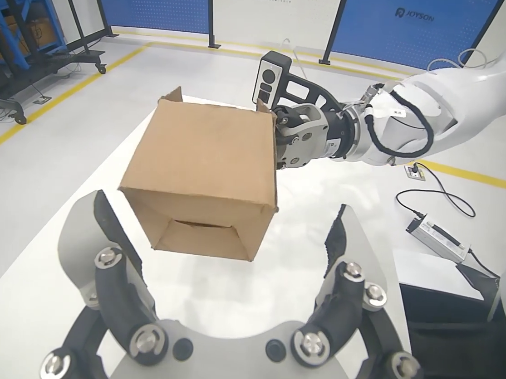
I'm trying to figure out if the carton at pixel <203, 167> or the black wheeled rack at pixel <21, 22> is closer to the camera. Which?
The carton

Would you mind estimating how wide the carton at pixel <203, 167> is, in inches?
Approximately 3.1 inches

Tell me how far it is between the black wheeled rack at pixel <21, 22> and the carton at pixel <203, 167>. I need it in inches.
Approximately 111.8 inches

